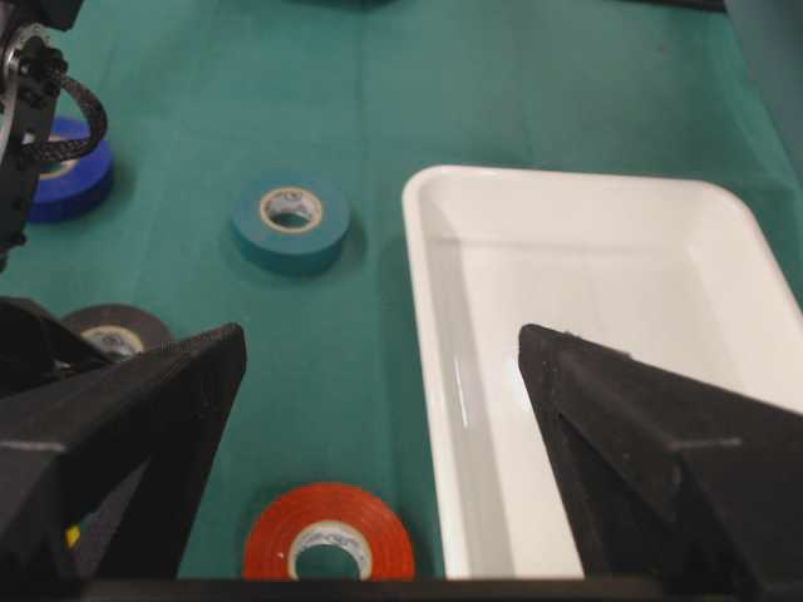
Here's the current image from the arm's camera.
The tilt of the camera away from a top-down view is 40 deg.
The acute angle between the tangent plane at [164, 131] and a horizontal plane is 0 deg.
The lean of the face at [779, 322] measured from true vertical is 12 deg.
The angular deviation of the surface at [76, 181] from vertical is 90 deg.
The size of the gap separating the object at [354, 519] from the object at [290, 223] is 13.5 cm.
